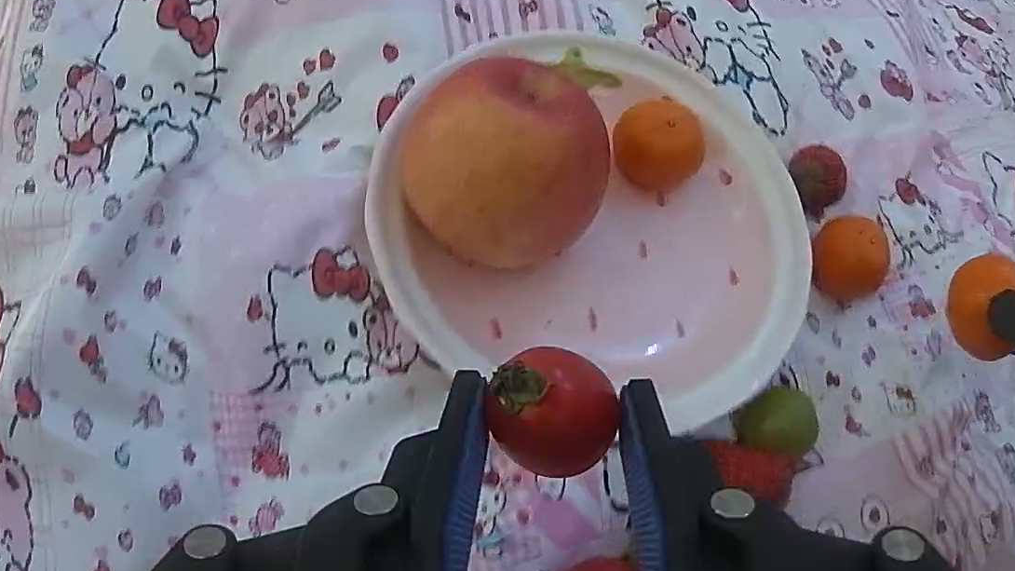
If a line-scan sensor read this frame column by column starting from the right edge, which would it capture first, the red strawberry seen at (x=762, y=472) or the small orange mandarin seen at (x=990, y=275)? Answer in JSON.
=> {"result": "the small orange mandarin"}
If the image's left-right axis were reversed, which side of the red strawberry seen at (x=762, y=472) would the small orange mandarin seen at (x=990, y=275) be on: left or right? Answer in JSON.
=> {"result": "left"}
